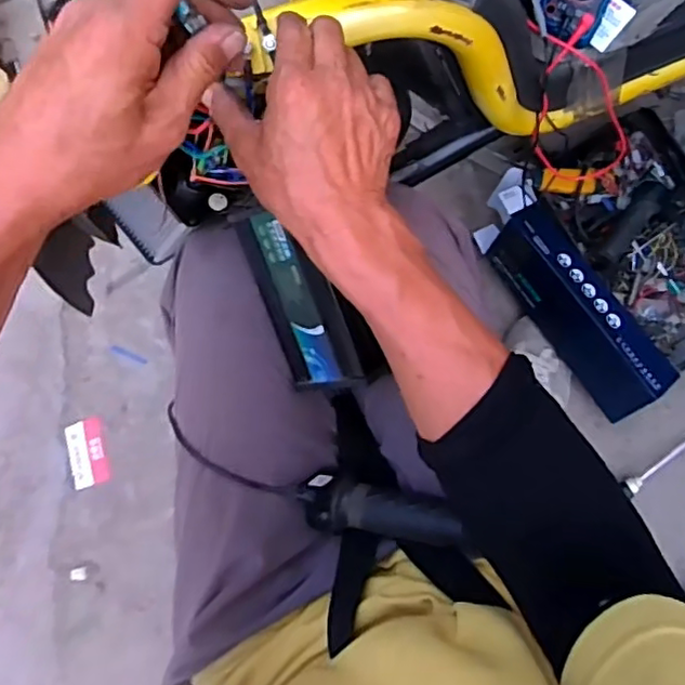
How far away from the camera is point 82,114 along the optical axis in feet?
0.967

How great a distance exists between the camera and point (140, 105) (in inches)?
11.97

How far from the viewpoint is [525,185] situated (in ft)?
2.765

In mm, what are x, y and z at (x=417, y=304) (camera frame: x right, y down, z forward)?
(45, -24, 372)

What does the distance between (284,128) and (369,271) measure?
0.318 ft

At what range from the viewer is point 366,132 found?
382mm

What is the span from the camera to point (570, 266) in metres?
0.802

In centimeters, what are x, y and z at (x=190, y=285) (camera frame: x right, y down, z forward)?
(-11.9, -5.5, 56.9)

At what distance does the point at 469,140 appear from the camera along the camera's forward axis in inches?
28.64

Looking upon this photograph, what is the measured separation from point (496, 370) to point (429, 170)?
43.6 centimetres

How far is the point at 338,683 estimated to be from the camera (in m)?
0.435

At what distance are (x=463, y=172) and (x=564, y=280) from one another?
27.2cm

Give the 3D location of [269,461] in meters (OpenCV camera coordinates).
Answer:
(-0.048, 0.084, 0.546)

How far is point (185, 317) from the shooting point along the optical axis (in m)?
0.566

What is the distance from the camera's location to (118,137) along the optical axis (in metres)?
0.305

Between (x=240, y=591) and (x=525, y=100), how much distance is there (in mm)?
492

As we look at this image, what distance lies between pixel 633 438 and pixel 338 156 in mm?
671

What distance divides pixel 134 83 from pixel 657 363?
27.54 inches
